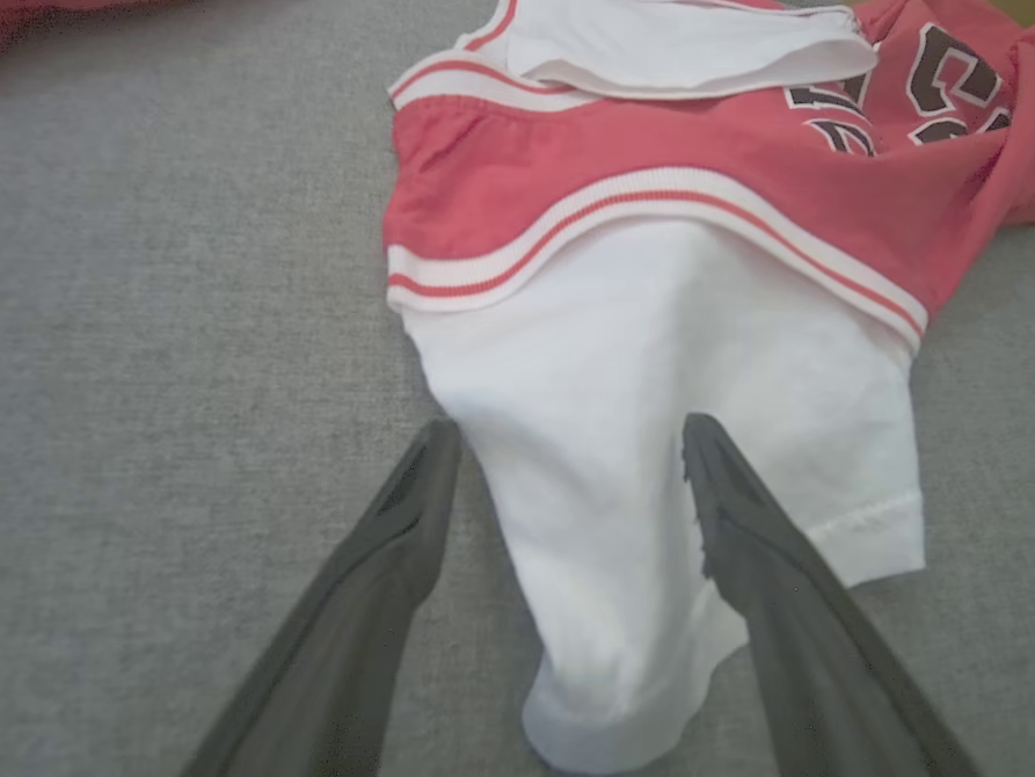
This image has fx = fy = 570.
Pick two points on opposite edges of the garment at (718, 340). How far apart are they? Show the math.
Physical size ≈ 16.4 cm
Edge pixels: (396, 120), (917, 475)
Size in pixels = √((917 − 396)² + (475 − 120)²) = 630 px
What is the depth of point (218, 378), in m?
0.117
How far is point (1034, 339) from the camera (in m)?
0.185
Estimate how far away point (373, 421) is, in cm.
12.0
